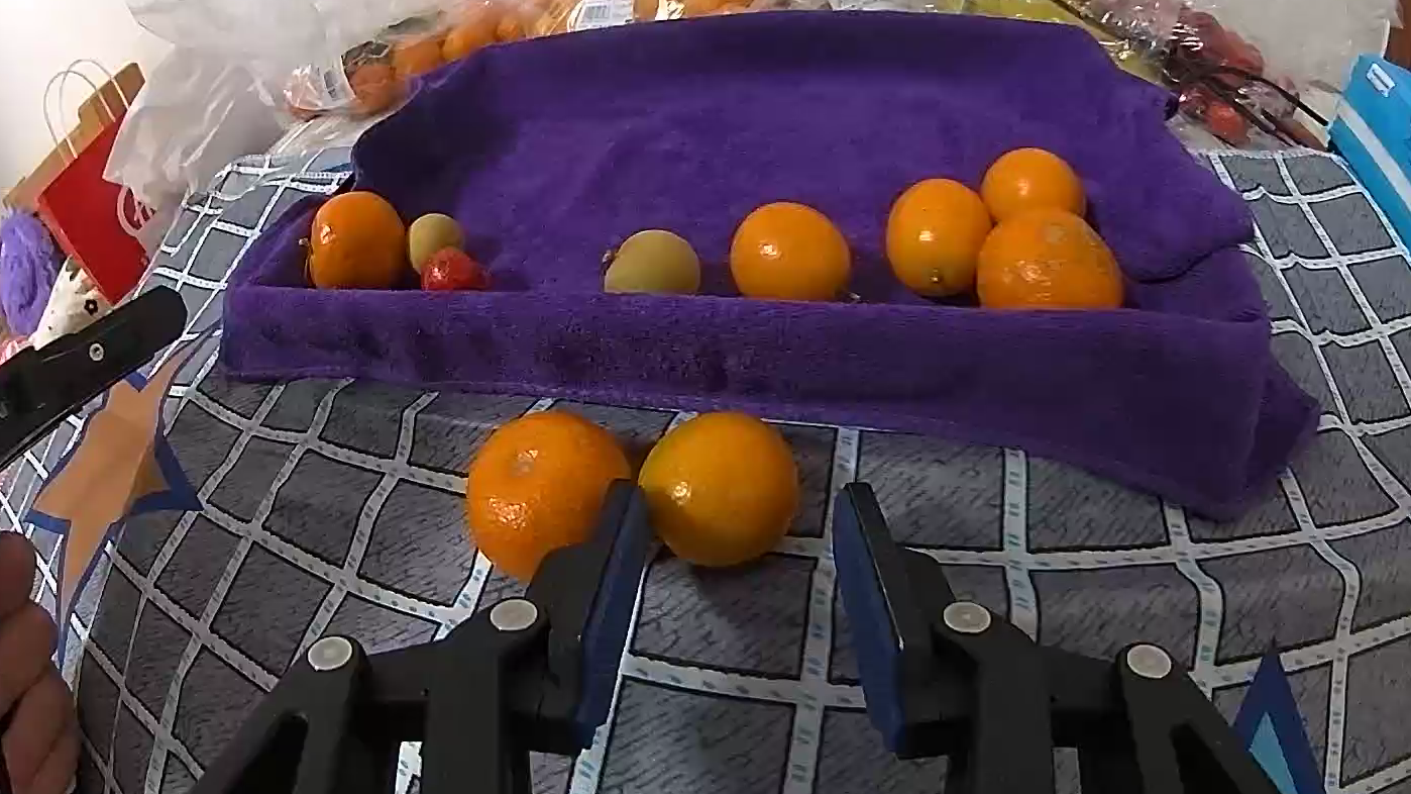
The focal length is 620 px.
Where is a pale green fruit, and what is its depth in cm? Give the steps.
Position in the image: (651, 264)
Edges: (610, 262), (699, 262)
Size in the image = 699 - 610 = 89 px
Physical size ~ 2.6 cm
Distance from the camera = focal length * physical size / size in the image = 620 * 2.6 / 89 = 18.1 cm
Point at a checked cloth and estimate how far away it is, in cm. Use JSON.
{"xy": [1131, 612], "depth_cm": 10.4}
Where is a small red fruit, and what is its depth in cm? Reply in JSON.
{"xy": [452, 271], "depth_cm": 18.9}
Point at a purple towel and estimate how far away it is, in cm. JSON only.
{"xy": [777, 127], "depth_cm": 25.7}
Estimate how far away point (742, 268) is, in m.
0.17
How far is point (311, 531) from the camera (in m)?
0.15
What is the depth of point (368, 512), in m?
0.15
